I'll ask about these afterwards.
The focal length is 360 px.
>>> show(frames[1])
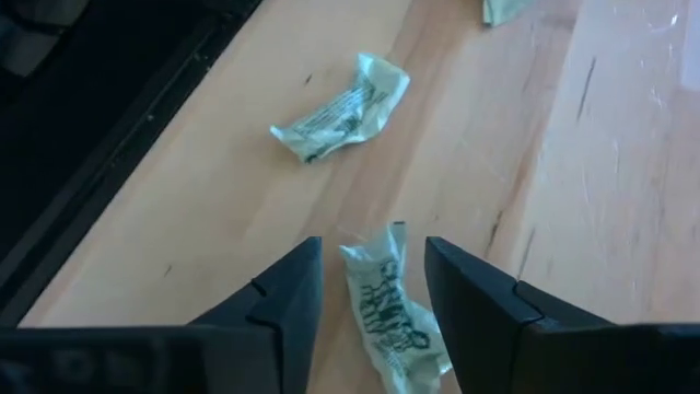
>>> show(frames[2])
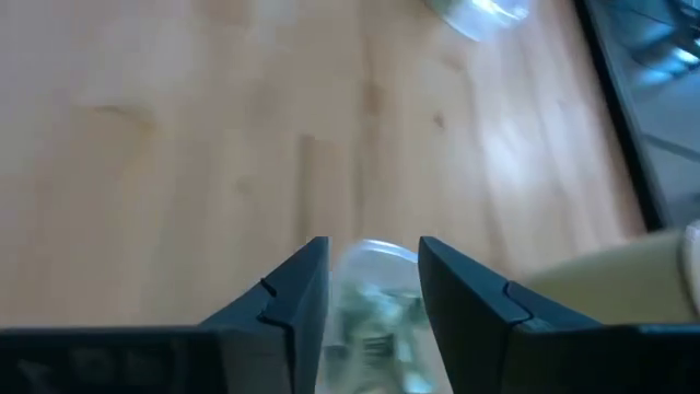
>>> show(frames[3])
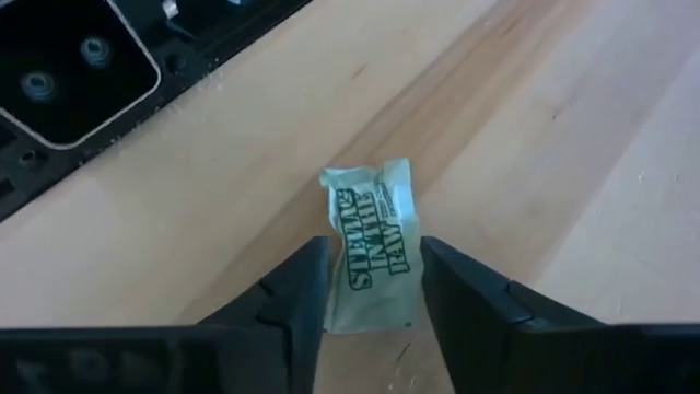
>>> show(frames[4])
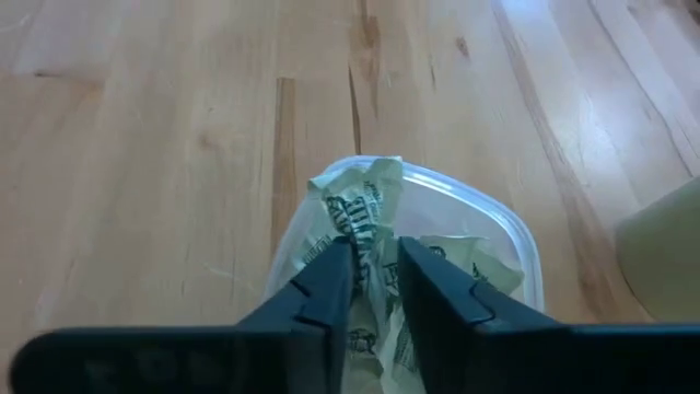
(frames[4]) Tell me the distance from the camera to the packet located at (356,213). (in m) Measured from the camera, the packet located at (356,213) is 0.110 metres away.
